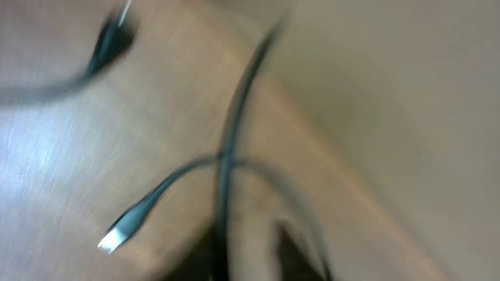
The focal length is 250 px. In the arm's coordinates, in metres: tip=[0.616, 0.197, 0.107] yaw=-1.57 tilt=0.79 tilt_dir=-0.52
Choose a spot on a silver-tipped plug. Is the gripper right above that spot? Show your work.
Silver-tipped plug: pixel (117, 229)
Spot straight below the gripper: (182, 212)
Error right in the picture ≈ -0.044 m
Error up in the picture ≈ -0.011 m
Picture right, in the arm's axes = (cos(yaw), sin(yaw)) = (cos(-1.57), sin(-1.57)) = (0.001, -1.000)
Picture up, in the arm's axes = (-sin(yaw), cos(yaw)) = (1.000, 0.001)
Move = error right * picture right + error up * picture up = -0.044 * (0.001, -1.000) + (-0.011) * (1.000, 0.001) = (-0.011, 0.044) m
Target = tip + move = (0.616, 0.197) + (-0.011, 0.044) = (0.605, 0.241) m
Distance to move = sqrt((-0.011)^2 + 0.044^2) = 0.045 m
Lined up (within 0.02 m)? 0.045 >= 0.02, so no
